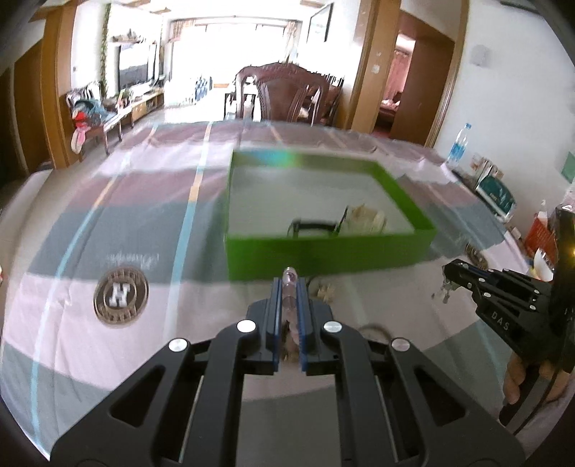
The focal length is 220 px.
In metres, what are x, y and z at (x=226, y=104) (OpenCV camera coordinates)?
(-1.040, -2.072, 3.210)

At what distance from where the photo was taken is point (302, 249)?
0.723 ft

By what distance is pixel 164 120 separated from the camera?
9.578ft

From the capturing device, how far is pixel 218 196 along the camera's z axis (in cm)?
35.4

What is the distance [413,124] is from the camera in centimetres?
256.3

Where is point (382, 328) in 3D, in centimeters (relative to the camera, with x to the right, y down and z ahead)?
(10.9, 11.7, 22.1)

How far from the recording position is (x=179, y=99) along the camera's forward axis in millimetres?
3692

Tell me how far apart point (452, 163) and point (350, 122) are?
1551 mm

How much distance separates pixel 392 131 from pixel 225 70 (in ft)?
13.291

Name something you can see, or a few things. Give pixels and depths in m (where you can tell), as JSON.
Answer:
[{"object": "pale pink bead bracelet", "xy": [290, 287]}, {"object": "round brown logo", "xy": [120, 296], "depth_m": 0.194}, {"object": "green open box", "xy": [323, 252], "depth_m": 0.230}]

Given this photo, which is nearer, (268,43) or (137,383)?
(137,383)

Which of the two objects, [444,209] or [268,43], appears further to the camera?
[268,43]

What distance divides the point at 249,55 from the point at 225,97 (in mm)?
2186

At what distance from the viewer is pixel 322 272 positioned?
260 mm

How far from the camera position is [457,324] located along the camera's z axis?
224mm

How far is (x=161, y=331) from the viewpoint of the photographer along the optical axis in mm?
180

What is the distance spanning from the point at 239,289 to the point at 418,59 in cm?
366.9

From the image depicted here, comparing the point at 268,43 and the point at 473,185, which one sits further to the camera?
the point at 268,43
